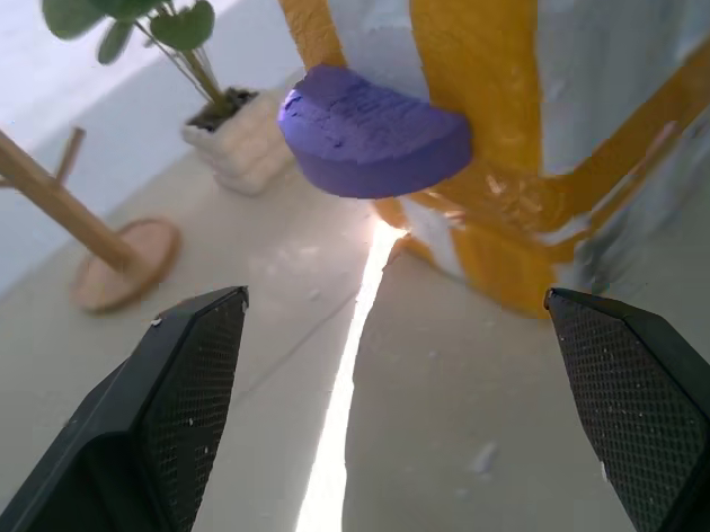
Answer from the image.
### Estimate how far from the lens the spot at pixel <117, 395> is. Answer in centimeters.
6.1 cm or so.

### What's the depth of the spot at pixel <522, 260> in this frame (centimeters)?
That's 23.1 cm.

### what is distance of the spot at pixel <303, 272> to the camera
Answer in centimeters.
The spot at pixel <303, 272> sits about 37.7 cm away.

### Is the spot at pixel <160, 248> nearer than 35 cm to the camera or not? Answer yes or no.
no

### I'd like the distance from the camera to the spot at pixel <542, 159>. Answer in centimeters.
About 16.6 cm.

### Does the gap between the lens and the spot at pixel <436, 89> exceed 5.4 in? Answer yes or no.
yes

